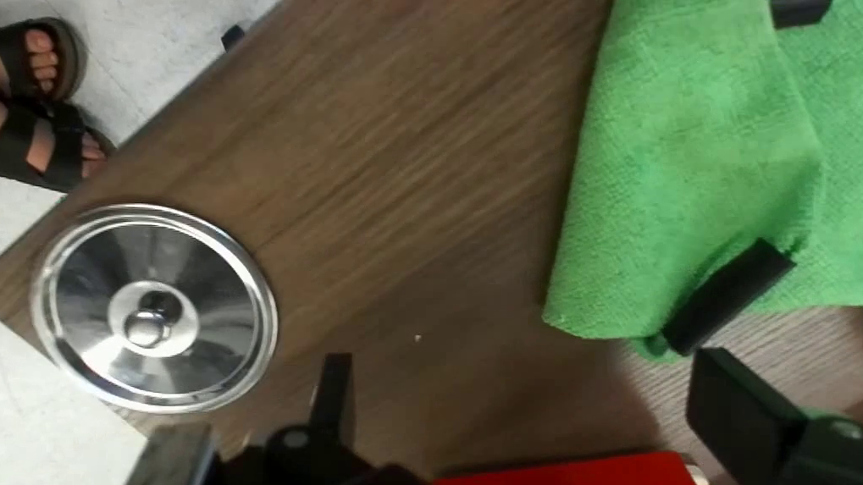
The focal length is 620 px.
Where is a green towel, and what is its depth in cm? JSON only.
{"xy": [767, 134], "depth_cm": 20.3}
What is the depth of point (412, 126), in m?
0.227
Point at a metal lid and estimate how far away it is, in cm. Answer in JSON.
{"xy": [153, 305], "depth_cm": 25.5}
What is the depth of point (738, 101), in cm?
19.9
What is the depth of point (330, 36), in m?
0.212
